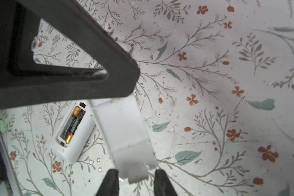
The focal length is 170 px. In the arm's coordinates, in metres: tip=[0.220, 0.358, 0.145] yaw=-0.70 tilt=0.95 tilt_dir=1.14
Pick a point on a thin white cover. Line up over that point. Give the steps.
Thin white cover: pixel (124, 134)
Spot straight below the gripper: (135, 178)
Offset right in the image ~ -0.002 m
Offset up in the image ~ 0.021 m
Image right, in the arm's axes = (cos(yaw), sin(yaw)) = (cos(-0.70), sin(-0.70)) = (0.765, -0.644)
Image up, in the arm's axes = (-sin(yaw), cos(yaw)) = (0.644, 0.765)
Move = offset right * image right + offset up * image up = -0.002 * (0.765, -0.644) + 0.021 * (0.644, 0.765) = (0.012, 0.017) m
New position = tip + move = (0.220, 0.358) + (0.012, 0.017) = (0.232, 0.375) m
Length of the move = sqrt(0.012**2 + 0.017**2) = 0.021 m
Lined up before moving (within 0.02 m)? 0.021 >= 0.02, so no
